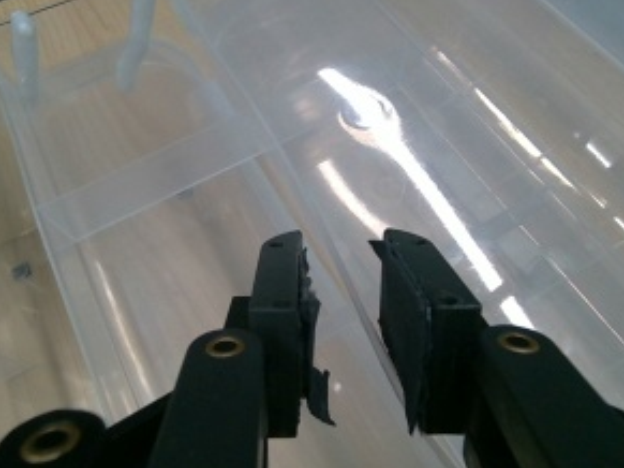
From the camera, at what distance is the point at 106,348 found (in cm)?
28.4

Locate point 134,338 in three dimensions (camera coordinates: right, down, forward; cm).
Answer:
(-11.0, 6.5, 28.6)

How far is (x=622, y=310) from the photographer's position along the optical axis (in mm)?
293

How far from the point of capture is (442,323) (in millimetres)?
72

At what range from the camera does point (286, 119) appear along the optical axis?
356 millimetres

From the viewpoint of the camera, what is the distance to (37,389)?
0.274 m

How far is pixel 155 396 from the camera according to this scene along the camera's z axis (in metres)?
0.271

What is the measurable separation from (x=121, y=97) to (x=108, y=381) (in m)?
0.224

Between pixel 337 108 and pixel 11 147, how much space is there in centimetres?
25.3

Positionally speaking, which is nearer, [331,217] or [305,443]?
[305,443]

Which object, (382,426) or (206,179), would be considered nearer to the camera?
(382,426)

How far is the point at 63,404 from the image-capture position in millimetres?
270

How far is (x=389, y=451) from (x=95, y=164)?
28.2 centimetres

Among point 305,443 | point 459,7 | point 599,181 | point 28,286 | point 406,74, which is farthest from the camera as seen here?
point 459,7

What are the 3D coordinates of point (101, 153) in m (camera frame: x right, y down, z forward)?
(-0.159, -0.061, 0.349)

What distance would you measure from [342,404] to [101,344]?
5.95 inches

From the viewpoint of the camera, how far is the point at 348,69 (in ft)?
1.242

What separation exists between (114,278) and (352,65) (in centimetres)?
24.5

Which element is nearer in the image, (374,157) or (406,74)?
(374,157)

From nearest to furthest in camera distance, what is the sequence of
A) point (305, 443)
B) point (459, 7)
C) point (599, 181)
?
point (305, 443)
point (599, 181)
point (459, 7)

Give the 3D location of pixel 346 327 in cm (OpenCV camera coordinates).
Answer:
(2.1, 5.8, 28.9)

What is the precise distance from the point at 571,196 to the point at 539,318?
9.6cm

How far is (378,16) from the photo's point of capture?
40.6 cm
